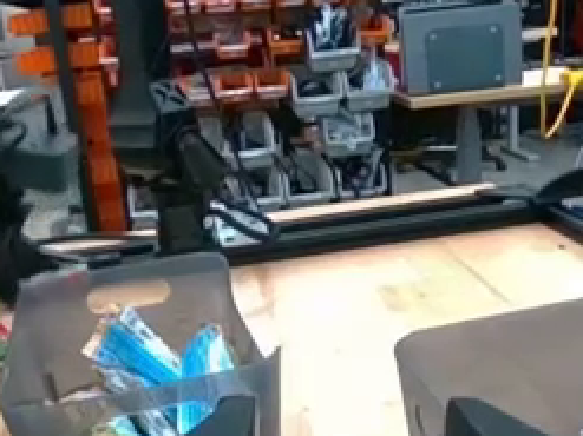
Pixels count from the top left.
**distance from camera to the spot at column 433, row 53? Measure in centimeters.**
234 centimeters

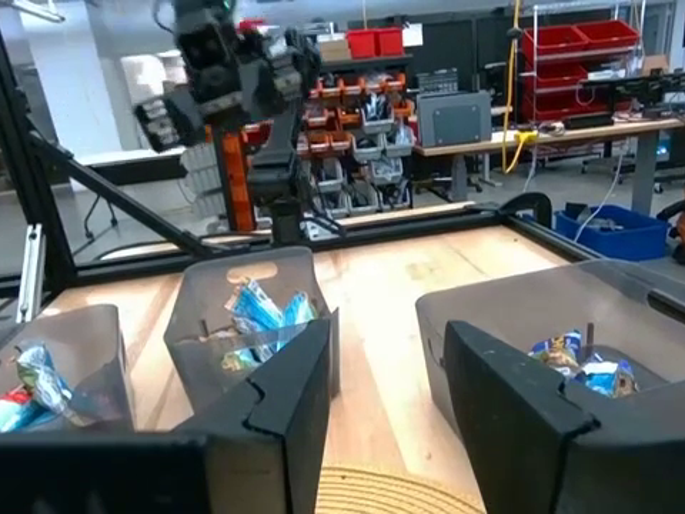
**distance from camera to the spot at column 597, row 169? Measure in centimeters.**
382 centimeters

